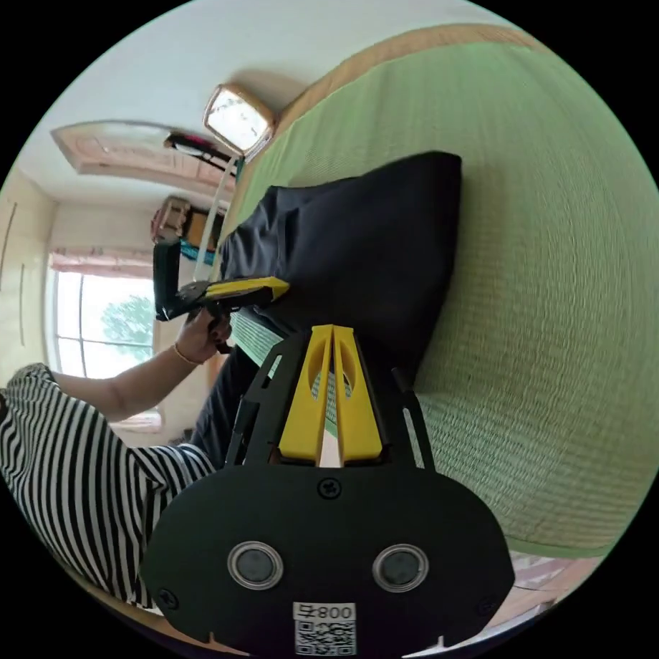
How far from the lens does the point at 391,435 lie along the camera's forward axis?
0.204ft

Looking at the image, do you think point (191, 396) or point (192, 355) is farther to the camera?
point (191, 396)

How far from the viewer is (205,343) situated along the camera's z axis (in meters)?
0.28

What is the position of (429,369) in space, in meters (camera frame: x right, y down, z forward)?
(0.072, 0.029, 0.132)

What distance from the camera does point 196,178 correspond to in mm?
1305

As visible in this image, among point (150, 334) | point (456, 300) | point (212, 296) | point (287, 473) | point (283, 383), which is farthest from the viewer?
point (150, 334)

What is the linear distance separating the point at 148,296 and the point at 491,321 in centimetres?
345.9

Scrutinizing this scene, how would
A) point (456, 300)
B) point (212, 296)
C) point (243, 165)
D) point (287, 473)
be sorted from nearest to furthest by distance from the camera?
point (287, 473) < point (456, 300) < point (212, 296) < point (243, 165)

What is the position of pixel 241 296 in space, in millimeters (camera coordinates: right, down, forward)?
(-109, -42, 231)

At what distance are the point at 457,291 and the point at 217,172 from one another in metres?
1.98

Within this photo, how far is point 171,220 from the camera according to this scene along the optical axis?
1530 mm

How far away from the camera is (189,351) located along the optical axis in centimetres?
27.5

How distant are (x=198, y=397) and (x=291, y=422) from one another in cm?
381.3

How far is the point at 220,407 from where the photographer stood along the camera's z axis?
386 mm

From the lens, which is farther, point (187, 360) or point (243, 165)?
point (243, 165)

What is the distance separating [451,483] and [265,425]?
0.210 ft

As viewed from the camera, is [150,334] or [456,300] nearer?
[456,300]

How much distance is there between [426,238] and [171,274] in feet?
0.95

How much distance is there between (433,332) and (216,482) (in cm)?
14.7

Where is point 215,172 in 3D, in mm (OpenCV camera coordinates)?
(-946, -1329, 1202)

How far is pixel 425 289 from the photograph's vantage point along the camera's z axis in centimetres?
12.5

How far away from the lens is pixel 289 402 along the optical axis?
0.247 feet

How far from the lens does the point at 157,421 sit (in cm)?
244.0
